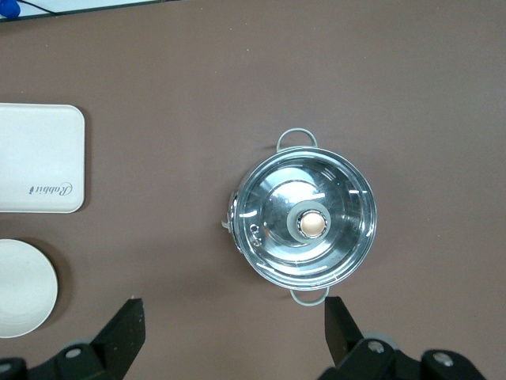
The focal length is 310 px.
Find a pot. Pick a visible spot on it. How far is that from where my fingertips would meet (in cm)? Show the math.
Where the fingertips would meet: at (234, 302), depth: about 16.4 cm
Pot: at (304, 227), depth: about 46.2 cm
Ahead = object depth - fingertip depth = 46.2 - 16.4 = 29.8 cm
Right of the fingertips: about 8.6 cm
Down from the fingertips: about -0.5 cm
Total distance = sqrt(ahead^2 + right^2 + down^2) = sqrt(29.8^2 + 8.6^2 + (-0.5)^2) = 31.0 cm
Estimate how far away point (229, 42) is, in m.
0.635
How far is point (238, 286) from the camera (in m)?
0.649
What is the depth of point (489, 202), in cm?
65.9
